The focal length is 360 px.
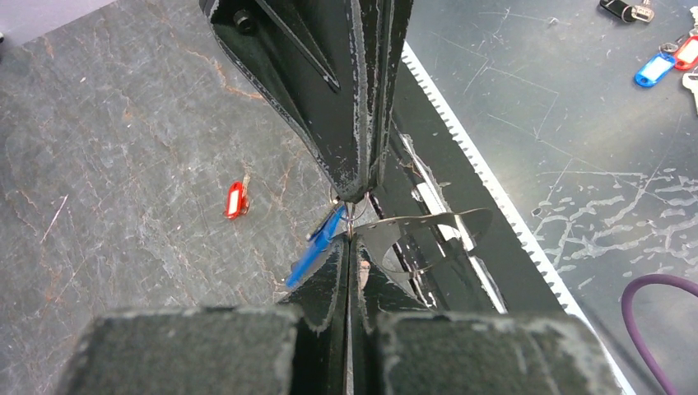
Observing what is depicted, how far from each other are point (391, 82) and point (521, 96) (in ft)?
1.172

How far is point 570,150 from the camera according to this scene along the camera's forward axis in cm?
37.8

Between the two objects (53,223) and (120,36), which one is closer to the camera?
(53,223)

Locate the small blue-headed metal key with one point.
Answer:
[316, 244]

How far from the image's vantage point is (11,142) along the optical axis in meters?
0.531

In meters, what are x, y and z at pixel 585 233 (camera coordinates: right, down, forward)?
(0.227, 0.034, 0.346)

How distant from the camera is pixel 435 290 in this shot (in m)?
0.355

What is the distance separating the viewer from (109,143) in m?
0.497

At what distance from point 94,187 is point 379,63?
0.514m

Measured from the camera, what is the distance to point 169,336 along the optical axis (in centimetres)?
3.2

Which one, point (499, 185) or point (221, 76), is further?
point (221, 76)

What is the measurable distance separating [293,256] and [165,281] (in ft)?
0.511

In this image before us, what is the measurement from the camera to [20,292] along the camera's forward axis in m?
0.436

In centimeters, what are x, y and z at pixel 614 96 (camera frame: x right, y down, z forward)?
(28.8, -11.3, 39.0)

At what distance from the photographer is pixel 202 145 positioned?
0.468 metres

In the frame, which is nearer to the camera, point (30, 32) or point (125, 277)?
point (125, 277)

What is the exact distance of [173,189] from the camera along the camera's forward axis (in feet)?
1.480

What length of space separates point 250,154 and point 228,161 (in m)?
0.031
